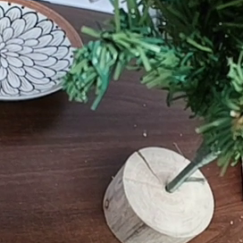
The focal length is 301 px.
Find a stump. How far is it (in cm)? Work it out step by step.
Location: (159, 202)
Endpoints: (120, 167), (192, 238)
Span in pixels = sqrt((192 - 120)^2 + (238 - 167)^2) = 101 px
Physical span: about 8.7 cm
Distance from the camera = focal length * physical span / span in pixels = 301 * 8.7 / 101 = 25.9 cm
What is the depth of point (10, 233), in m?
0.213
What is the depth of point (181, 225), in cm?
24.3
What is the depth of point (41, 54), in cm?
35.8
